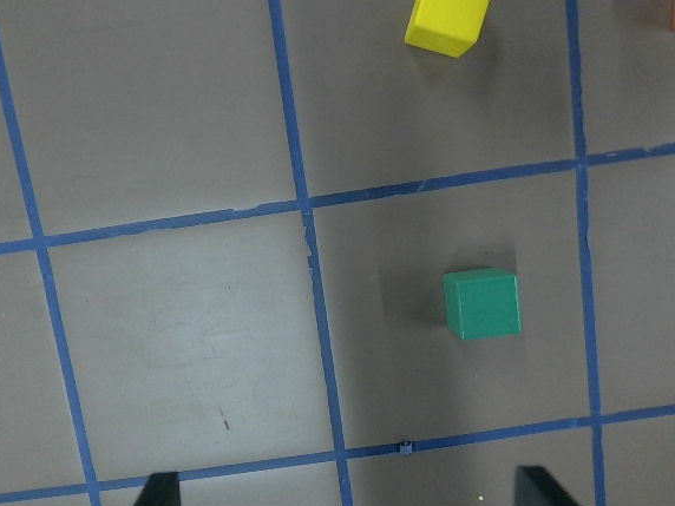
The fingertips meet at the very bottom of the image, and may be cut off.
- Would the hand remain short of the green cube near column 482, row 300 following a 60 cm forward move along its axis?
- no
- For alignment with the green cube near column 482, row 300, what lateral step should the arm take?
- 5.2 in right
